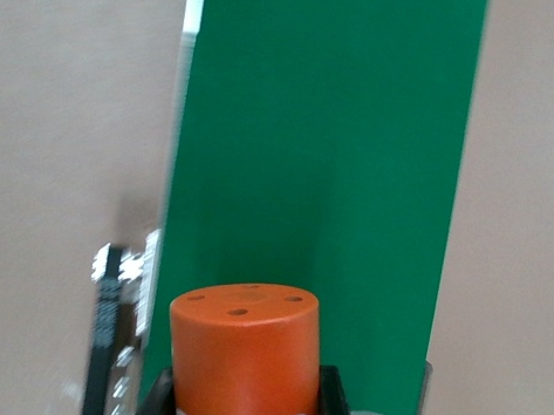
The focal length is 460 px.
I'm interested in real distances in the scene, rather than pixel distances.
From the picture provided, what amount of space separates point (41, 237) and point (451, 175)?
0.750 feet

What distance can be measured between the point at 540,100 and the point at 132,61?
29.4 cm

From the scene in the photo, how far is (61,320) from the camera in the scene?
26.2 cm

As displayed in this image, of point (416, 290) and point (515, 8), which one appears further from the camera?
point (515, 8)

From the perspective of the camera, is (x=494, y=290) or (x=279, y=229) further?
(x=494, y=290)

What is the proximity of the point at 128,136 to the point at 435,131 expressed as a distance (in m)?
0.171

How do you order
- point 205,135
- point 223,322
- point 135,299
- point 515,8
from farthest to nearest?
point 515,8, point 135,299, point 205,135, point 223,322

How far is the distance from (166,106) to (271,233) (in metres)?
0.107

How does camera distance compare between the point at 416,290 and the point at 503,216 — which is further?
the point at 503,216

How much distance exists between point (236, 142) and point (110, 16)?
116 millimetres

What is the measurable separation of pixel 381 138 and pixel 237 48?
0.083 metres

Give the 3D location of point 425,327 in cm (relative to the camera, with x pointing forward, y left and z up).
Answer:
(24.3, -8.1, -6.5)

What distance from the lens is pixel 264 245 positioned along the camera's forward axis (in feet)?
0.723

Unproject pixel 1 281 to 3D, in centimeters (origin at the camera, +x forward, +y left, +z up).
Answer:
(25.2, 15.4, -4.2)

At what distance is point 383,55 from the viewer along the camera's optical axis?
8.96 inches

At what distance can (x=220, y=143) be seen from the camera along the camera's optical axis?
0.212m

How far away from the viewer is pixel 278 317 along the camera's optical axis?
12.4 cm

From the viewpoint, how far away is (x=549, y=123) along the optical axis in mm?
347

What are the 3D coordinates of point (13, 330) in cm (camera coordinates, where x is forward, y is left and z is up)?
(25.5, 15.0, -7.0)

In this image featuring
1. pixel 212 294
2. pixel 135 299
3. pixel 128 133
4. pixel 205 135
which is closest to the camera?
pixel 212 294

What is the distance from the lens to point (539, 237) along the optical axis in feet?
1.154

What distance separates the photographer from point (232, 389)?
0.119 meters

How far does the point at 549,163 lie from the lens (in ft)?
1.146
